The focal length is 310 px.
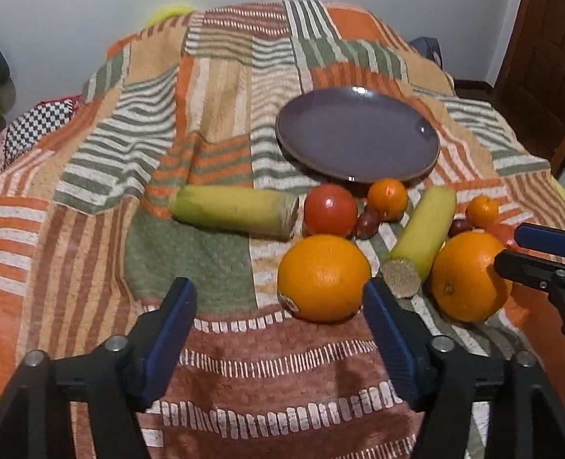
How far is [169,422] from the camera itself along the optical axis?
13.9 cm

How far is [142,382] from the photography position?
66mm

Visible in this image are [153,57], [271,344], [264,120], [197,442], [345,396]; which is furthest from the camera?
[153,57]

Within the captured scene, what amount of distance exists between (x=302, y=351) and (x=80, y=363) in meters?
0.14

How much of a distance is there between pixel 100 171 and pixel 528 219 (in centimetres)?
47.0

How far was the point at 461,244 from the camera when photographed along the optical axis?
188 mm

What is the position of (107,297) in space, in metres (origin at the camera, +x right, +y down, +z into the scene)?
(-0.141, 0.058, 0.215)

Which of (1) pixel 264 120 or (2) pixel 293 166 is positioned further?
(1) pixel 264 120

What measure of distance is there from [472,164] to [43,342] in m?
0.48

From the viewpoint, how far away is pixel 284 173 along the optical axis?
0.30 metres

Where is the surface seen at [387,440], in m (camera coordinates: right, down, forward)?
(0.061, 0.126, 0.141)

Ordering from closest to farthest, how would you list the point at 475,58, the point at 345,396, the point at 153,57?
the point at 345,396 → the point at 153,57 → the point at 475,58

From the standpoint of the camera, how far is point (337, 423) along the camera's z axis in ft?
0.51

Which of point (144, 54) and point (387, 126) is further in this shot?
point (144, 54)

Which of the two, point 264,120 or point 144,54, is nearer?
point 264,120

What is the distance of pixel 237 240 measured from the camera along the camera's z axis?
0.845 ft

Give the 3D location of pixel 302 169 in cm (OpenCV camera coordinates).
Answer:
(2.0, -6.2, 31.1)

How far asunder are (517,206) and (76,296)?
460mm

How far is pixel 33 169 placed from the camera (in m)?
0.24

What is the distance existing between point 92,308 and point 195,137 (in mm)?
210

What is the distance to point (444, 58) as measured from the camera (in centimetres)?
152.6

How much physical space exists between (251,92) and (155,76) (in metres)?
0.17

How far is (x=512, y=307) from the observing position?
195mm
